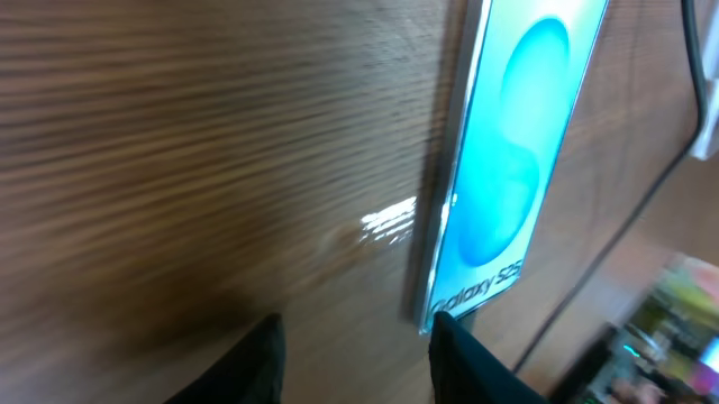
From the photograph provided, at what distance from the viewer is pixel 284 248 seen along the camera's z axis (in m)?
0.096

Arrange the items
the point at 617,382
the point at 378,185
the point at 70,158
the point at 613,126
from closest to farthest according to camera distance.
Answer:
the point at 70,158, the point at 378,185, the point at 613,126, the point at 617,382

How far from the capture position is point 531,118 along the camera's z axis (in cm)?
12.9

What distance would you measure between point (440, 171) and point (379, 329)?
0.064 m

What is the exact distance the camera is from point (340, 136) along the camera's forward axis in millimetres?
94

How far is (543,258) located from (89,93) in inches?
9.08

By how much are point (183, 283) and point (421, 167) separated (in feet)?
0.250

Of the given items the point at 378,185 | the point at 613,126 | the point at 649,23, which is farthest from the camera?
the point at 613,126

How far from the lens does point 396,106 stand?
102 millimetres

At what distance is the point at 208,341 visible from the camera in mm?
91

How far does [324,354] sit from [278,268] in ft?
0.142

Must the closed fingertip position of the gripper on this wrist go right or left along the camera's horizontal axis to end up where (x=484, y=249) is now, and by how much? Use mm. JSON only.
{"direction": "right", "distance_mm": 51}

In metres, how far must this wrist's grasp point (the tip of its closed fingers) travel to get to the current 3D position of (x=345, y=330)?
0.031

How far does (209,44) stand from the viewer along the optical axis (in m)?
0.067

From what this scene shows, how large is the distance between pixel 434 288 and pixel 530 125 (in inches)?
2.71

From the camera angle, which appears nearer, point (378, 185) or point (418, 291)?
point (378, 185)

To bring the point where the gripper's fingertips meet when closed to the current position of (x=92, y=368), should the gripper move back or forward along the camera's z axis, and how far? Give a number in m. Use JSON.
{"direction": "back", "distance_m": 0.020}

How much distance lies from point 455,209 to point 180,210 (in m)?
0.082

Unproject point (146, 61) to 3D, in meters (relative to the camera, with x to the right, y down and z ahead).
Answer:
(-0.037, -0.024, 0.062)

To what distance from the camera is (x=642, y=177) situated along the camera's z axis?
0.304 meters

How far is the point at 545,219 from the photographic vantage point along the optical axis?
0.200 m

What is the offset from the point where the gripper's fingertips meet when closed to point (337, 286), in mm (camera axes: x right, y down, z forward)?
(-6, -8, 19)

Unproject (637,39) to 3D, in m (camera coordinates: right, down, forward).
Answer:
(0.149, -0.088, 0.194)

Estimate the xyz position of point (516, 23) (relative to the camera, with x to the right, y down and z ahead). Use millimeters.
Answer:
(44, -51, 102)

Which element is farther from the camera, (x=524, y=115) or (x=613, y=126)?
(x=613, y=126)

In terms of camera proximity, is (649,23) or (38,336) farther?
(649,23)

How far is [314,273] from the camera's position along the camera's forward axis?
10.6 cm
